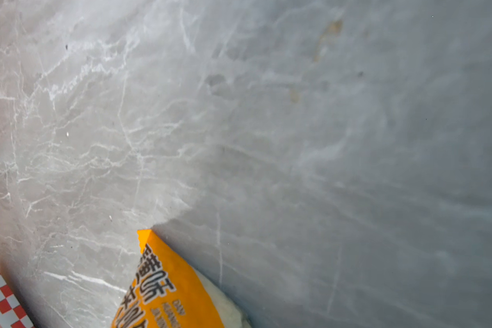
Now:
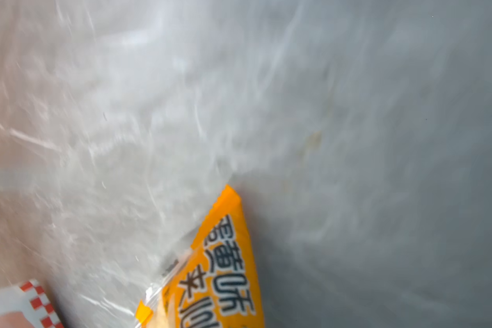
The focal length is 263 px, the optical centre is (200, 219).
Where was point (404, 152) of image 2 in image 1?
[452, 22]
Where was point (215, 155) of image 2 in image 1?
[206, 72]
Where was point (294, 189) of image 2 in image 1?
[306, 97]
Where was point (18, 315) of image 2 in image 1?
out of view
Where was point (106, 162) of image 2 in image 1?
[70, 105]
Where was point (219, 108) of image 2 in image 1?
[211, 9]
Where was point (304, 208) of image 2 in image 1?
[318, 119]
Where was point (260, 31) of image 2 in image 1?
out of view
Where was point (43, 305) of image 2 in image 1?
out of view
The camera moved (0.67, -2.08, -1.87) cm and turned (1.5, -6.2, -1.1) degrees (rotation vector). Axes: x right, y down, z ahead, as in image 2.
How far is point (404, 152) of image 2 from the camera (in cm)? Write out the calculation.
In image 1: (452, 22)
Lens distortion: small, but non-square pixels can throw off triangulation
Estimated depth ≈ 7.1 cm
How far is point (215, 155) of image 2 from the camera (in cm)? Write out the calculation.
In image 1: (206, 72)
Lens distortion: small, but non-square pixels can throw off triangulation
Estimated depth ≈ 11.3 cm
